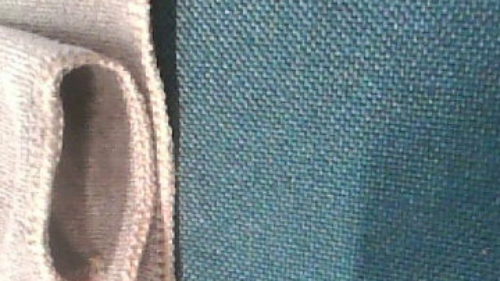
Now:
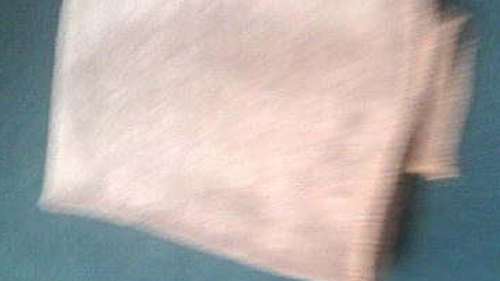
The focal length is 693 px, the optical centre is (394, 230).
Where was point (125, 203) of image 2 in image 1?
out of view
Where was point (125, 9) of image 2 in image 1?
out of view
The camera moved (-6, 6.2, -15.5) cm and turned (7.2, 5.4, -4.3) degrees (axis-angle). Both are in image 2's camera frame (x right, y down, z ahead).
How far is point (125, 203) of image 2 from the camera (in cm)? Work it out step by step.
Match in image 1: out of view, so can't triangulate
Depth ≈ 33.1 cm
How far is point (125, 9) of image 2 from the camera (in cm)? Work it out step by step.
Match in image 1: out of view, so can't triangulate
Depth ≈ 32.2 cm
